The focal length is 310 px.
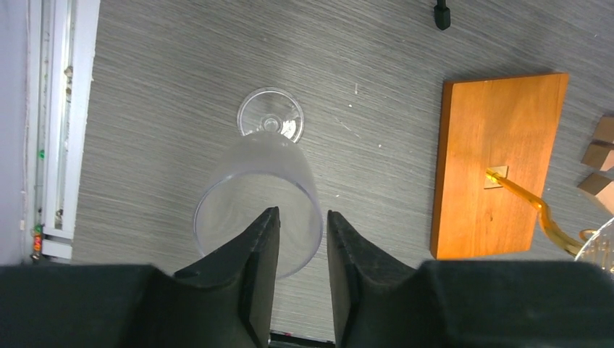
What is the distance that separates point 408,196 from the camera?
365mm

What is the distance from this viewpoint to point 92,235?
353 mm

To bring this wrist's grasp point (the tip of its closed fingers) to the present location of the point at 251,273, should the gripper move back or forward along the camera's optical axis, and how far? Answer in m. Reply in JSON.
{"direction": "back", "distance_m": 0.072}

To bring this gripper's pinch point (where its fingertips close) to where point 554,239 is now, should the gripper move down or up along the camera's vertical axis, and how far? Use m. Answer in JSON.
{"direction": "down", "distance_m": 0.030}

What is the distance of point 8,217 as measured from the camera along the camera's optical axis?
343 mm

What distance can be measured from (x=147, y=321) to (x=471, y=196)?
1.230ft

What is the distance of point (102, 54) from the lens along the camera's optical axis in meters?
0.285

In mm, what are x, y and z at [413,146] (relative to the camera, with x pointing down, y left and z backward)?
(-31, -117, -343)

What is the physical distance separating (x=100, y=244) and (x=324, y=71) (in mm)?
319

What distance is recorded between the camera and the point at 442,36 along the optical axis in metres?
0.302

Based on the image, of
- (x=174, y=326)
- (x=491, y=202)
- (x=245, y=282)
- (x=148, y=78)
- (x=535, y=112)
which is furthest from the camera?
(x=491, y=202)

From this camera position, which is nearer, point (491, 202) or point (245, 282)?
point (245, 282)

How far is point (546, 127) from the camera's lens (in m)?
0.324

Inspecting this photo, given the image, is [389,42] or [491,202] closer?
[389,42]

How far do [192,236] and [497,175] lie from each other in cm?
35.1

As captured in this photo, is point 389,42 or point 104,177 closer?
point 389,42

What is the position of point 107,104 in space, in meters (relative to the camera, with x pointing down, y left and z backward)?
(-0.068, 0.194, -0.302)

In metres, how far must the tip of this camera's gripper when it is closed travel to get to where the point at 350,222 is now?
0.233

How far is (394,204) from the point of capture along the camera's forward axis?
0.368m

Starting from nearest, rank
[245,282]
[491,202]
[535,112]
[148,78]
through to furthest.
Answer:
[245,282], [148,78], [535,112], [491,202]

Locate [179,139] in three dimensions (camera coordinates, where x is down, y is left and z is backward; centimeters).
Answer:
(-3.6, 13.1, -32.0)

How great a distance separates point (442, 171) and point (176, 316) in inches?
13.48

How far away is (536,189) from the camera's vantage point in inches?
13.86

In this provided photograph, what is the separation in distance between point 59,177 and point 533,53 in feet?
1.689

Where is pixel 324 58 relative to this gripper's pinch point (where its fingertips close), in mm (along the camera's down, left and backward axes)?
(-131, -20, -152)

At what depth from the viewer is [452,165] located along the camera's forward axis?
0.333 metres
